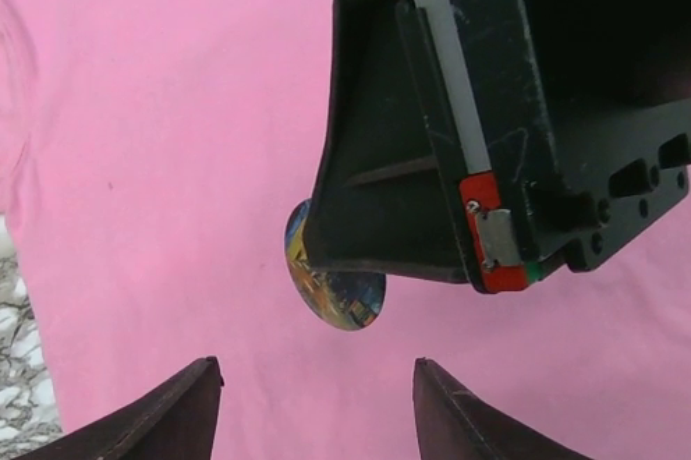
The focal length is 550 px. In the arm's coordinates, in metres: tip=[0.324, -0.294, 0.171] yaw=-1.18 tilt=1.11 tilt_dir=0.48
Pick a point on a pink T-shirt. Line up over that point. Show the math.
Pink T-shirt: pixel (134, 110)
Going straight down, the gripper lands at: (381, 402)
Error right in the image ≈ -0.161 m
Error up in the image ≈ 0.195 m
Image right, in the arm's axes = (cos(yaw), sin(yaw)) = (cos(-1.18), sin(-1.18)) = (0.381, -0.925)
Image up, in the arm's axes = (-sin(yaw), cos(yaw)) = (0.925, 0.381)
Move = error right · image right + error up · image up = -0.161 · (0.381, -0.925) + 0.195 · (0.925, 0.381) = (0.119, 0.223) m
New position = tip + move = (0.324, -0.294) + (0.119, 0.223) = (0.443, -0.071) m
Length of the move = √(0.119² + 0.223²) = 0.253 m
Lined up already (within 0.02 m)? 0.253 ≥ 0.02, so no
